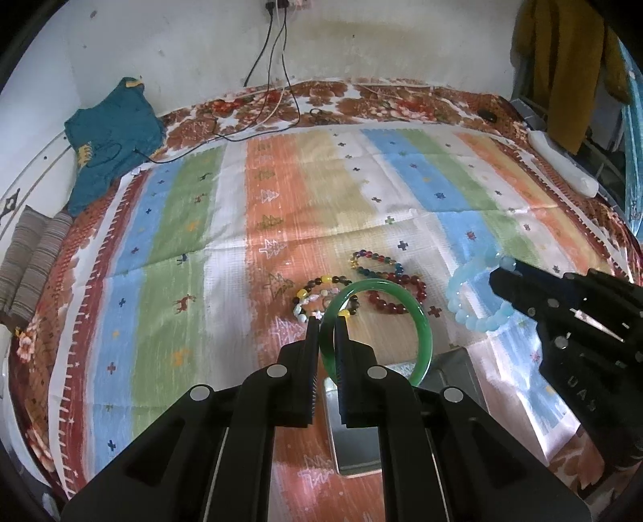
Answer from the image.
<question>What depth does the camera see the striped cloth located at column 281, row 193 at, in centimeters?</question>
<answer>Somewhere near 44.4 centimeters.</answer>
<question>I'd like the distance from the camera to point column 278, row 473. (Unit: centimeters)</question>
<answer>The camera is 17.2 centimeters from point column 278, row 473.</answer>
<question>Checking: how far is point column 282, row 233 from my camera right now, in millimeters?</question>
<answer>About 382 millimeters.</answer>
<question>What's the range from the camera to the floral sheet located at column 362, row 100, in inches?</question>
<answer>Approximately 29.1 inches.</answer>
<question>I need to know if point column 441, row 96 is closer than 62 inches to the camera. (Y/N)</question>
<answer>Y</answer>
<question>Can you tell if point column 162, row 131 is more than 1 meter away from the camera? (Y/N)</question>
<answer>N</answer>
